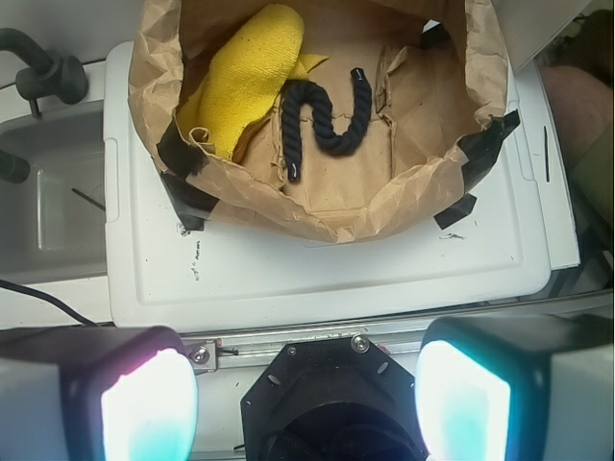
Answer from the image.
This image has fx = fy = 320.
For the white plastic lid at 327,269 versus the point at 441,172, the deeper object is the white plastic lid at 327,269.
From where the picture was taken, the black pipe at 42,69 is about 295 mm away.
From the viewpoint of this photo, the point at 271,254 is 293 mm away.
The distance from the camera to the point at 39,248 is 309 mm.
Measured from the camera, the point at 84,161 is 315 mm away.
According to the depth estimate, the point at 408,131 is 300 mm from the camera.
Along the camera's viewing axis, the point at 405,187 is 181 mm out.
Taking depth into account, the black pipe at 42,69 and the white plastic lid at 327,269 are 349 mm apart.
